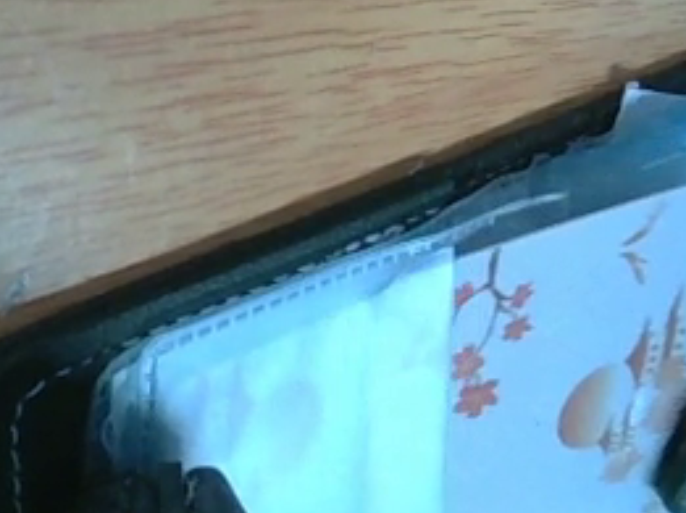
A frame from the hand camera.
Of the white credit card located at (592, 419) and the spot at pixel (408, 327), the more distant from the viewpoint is the white credit card located at (592, 419).
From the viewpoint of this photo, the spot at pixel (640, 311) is 13.5 cm away.
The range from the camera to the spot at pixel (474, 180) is 11.7 cm.
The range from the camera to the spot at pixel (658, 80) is 14.3 cm.
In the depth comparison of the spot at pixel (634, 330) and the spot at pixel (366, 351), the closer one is the spot at pixel (366, 351).
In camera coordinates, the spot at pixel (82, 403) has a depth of 8.5 cm.
